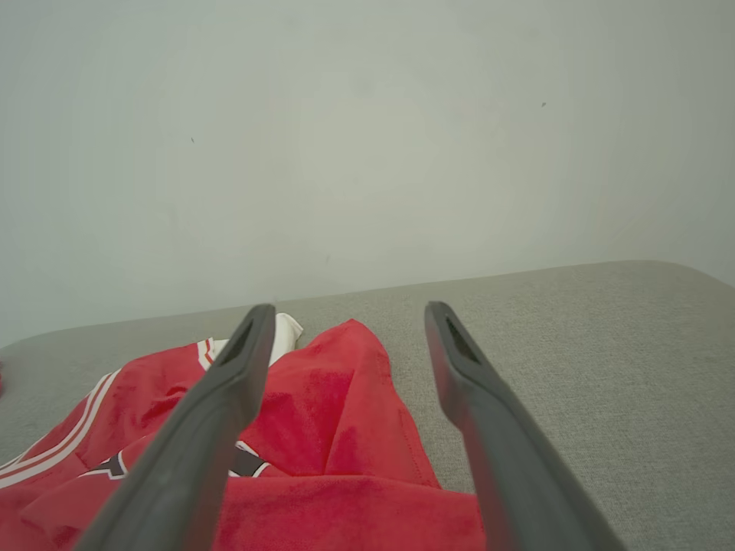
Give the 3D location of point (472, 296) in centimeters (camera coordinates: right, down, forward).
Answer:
(12.5, 2.5, 44.2)

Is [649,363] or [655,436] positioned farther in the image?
[649,363]

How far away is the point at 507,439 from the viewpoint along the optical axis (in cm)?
6.8

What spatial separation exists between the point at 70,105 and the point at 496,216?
30.15 inches

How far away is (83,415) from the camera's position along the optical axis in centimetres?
30.4

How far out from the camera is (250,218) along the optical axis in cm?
68.9

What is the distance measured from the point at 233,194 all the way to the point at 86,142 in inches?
11.17

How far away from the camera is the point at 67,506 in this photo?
0.21 meters

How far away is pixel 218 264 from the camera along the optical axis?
724 millimetres

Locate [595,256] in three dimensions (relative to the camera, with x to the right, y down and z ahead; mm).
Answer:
(396, -32, 651)

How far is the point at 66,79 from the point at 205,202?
1.000ft

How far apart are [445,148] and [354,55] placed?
198 mm

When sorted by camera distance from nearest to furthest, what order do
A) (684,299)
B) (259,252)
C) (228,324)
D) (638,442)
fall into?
(638,442)
(684,299)
(228,324)
(259,252)

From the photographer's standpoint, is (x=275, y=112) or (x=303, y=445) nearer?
(x=303, y=445)

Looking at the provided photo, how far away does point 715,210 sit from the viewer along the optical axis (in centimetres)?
60.7

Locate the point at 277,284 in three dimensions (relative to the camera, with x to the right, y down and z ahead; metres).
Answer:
(-0.173, 0.017, 0.725)

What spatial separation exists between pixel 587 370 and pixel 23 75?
3.130ft

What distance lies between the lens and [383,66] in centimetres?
59.5

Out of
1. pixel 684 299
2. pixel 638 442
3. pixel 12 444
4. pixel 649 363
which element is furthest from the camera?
pixel 684 299

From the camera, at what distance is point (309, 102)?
0.62 m

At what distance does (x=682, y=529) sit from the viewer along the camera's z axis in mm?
176

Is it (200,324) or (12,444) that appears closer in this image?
(12,444)

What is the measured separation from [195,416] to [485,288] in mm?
428
